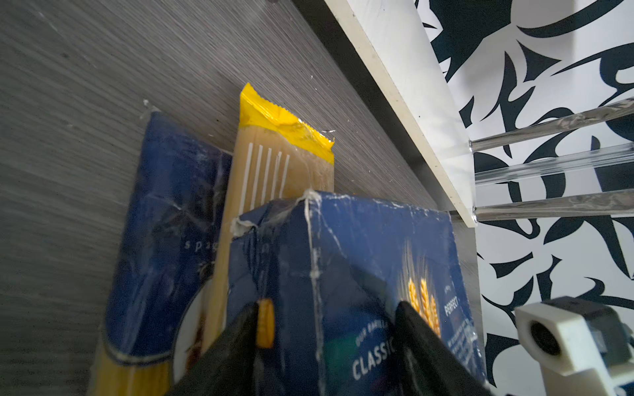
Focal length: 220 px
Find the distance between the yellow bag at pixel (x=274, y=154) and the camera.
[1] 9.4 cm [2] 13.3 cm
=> 2
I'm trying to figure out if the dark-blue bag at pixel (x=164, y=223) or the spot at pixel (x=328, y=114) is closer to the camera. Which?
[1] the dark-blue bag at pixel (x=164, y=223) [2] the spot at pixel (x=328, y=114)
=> 1
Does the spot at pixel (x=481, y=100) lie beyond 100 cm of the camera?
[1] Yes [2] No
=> 2
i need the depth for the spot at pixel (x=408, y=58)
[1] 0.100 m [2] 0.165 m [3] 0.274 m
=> 3
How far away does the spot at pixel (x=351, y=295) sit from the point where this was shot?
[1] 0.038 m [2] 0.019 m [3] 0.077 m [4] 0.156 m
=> 3
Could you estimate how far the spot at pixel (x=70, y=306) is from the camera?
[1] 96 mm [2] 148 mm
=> 1
